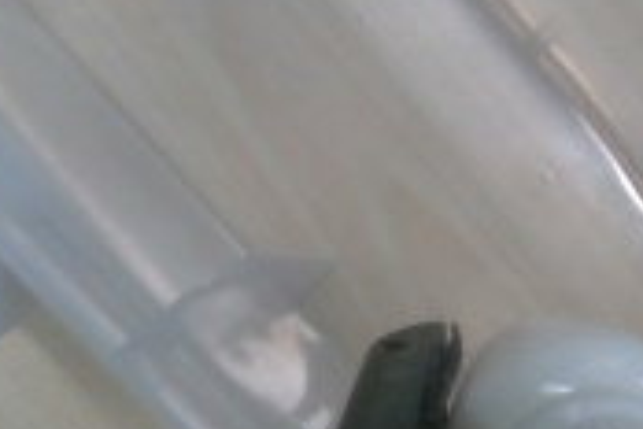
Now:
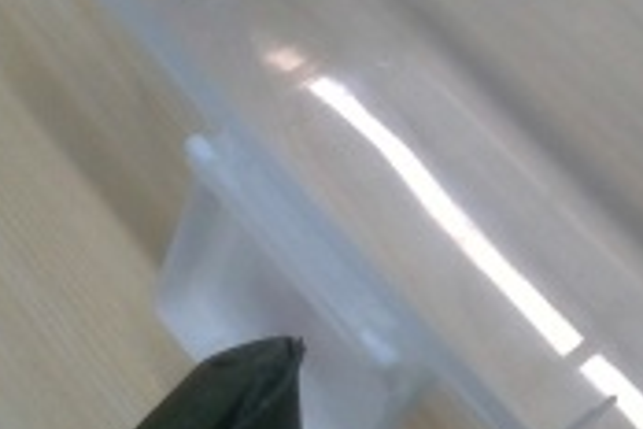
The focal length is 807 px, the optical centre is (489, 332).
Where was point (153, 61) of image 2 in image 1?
out of view
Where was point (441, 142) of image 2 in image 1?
out of view
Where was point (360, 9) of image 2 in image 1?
out of view
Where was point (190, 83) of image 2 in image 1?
out of view
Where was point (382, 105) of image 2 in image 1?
out of view
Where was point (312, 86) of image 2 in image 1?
out of view
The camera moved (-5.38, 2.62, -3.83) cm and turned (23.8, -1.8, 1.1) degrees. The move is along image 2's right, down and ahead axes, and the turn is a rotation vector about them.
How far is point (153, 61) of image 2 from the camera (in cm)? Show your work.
Same point in image 1: out of view, so can't triangulate
Estimated depth: about 27.7 cm
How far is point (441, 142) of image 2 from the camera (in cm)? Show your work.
Same point in image 1: out of view, so can't triangulate
Estimated depth: about 26.8 cm
